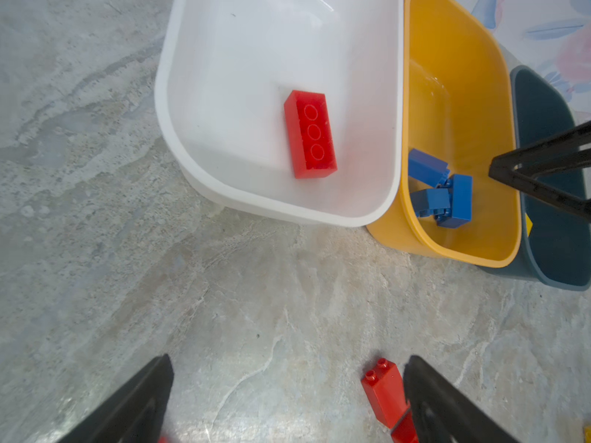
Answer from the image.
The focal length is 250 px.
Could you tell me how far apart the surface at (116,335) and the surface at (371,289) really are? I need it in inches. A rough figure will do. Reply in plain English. Approximately 8 in.
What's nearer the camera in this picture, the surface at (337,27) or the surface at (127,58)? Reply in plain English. The nearer one is the surface at (127,58).
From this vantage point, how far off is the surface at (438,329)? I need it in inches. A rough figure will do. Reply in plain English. I'd estimate 11 in.
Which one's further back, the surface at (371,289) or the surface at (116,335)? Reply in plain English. That's the surface at (371,289).
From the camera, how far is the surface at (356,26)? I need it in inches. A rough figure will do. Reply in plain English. Close to 10 in.
